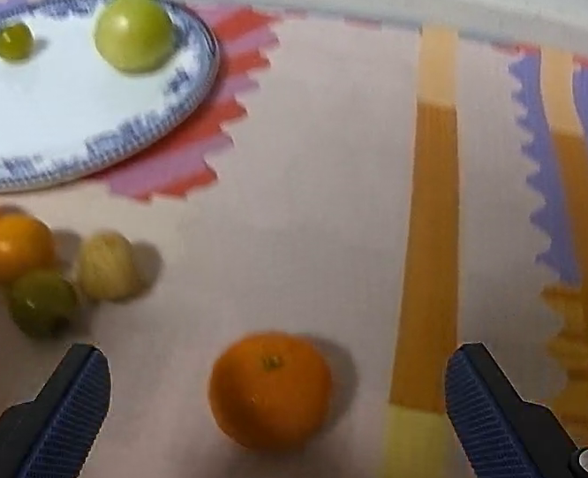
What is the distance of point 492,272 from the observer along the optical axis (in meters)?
0.236

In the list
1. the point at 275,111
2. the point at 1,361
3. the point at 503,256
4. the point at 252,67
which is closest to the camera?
the point at 1,361

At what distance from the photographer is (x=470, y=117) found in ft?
1.016

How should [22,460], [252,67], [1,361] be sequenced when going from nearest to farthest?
[22,460] → [1,361] → [252,67]

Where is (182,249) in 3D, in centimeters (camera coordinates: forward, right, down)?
(23.9, -4.9, 0.5)

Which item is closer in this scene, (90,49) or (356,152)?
(356,152)

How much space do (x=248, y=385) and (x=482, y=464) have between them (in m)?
0.088

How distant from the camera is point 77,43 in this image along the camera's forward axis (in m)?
0.348

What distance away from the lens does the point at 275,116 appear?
30.2 centimetres

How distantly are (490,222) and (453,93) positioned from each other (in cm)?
10.8

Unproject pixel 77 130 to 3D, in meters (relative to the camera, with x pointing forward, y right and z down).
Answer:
(0.284, -0.121, -0.060)

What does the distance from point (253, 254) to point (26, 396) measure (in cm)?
11.4

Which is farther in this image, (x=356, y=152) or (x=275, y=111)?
(x=275, y=111)

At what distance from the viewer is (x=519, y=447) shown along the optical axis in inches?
3.12

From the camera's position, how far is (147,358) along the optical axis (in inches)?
7.99

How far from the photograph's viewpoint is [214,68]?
313 millimetres

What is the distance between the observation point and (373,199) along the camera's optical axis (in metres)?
0.263

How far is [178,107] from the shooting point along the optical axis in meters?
0.284

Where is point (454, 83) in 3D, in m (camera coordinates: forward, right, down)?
(0.329, 0.104, -0.098)

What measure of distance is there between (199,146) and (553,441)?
23.9 cm

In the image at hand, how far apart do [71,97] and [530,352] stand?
287 millimetres

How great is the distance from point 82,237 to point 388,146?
6.49 inches

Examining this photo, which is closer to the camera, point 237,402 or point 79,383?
point 79,383
